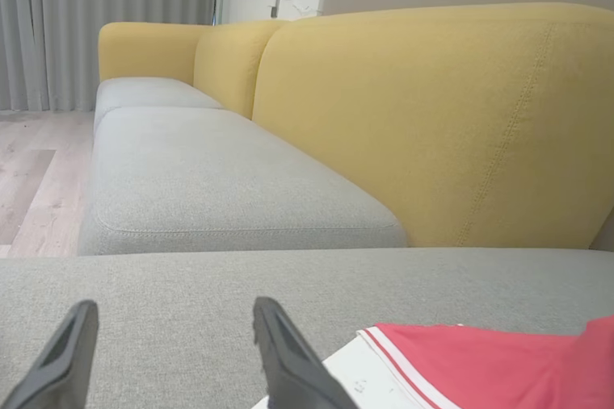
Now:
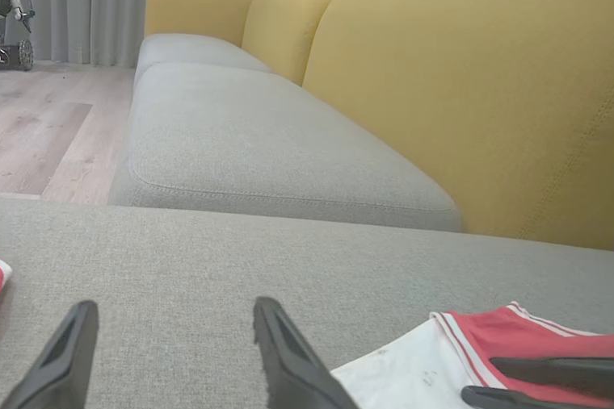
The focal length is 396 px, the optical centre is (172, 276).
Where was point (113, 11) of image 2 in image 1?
[68, 59]
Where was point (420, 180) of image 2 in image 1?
[363, 200]
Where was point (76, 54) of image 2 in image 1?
[35, 102]
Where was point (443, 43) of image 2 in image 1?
[370, 74]
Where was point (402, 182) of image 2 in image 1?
[347, 204]
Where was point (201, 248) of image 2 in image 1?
[164, 290]
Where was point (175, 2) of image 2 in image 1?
[126, 48]
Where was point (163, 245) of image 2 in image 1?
[129, 292]
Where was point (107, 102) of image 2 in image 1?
[69, 146]
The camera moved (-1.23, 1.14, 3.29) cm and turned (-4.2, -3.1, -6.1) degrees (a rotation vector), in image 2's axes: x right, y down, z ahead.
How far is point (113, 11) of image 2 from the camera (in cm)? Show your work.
Same point in image 1: (68, 59)
Lens distortion: small
With the camera's turn undone = (68, 59) rotated by (4.2, 3.1, 6.1) degrees = (112, 13)
Disparity in y = 13 - 11 = 2 px, too small to triangulate
Depth: about 314.7 cm
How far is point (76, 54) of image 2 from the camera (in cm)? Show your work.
Same point in image 1: (35, 102)
Lens distortion: small
With the camera's turn undone = (35, 102) rotated by (4.2, 3.1, 6.1) degrees = (75, 56)
Disparity in y = 56 - 54 = 2 px, too small to triangulate
Depth: about 329.8 cm
